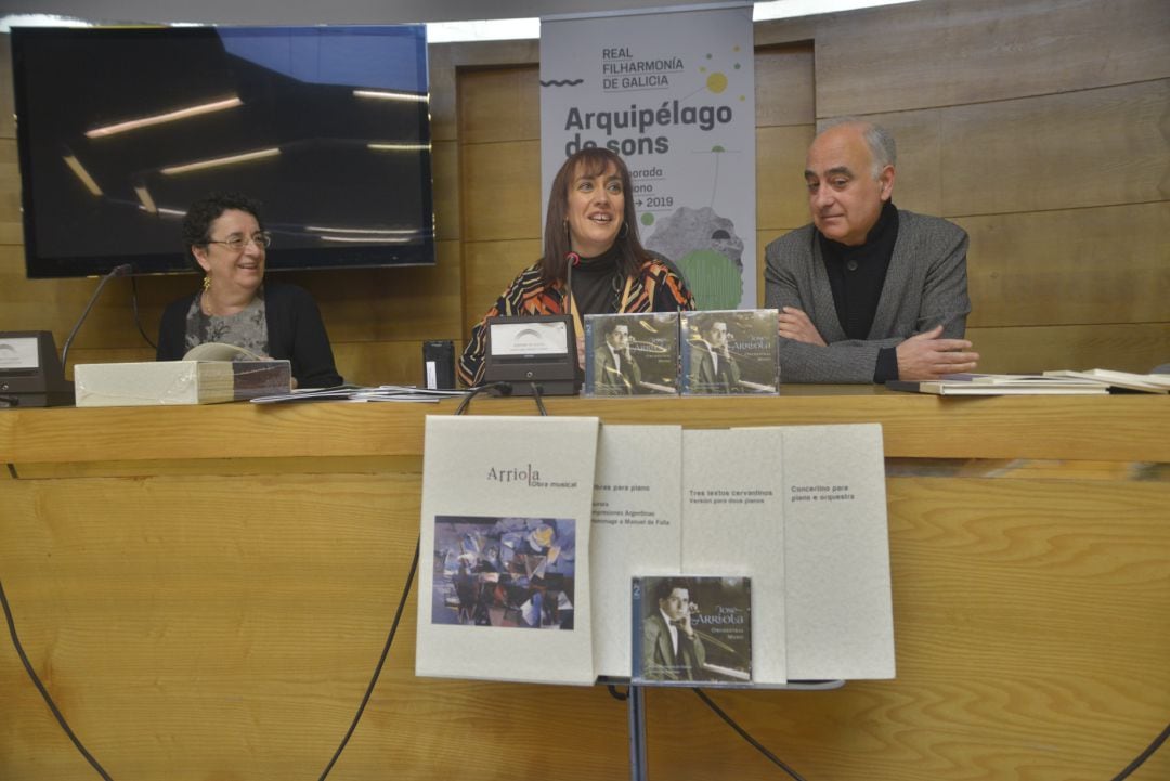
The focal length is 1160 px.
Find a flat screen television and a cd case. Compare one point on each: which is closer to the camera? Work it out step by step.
Flat screen television: at (222, 137), depth ≈ 321.9 cm
Cd case: at (691, 630), depth ≈ 120.1 cm
Compare the depths: 120.1 < 321.9
Closer: cd case
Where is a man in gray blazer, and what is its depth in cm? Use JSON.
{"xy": [867, 273], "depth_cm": 231.4}
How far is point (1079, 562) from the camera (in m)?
1.238
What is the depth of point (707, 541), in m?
1.219
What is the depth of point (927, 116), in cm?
307.7
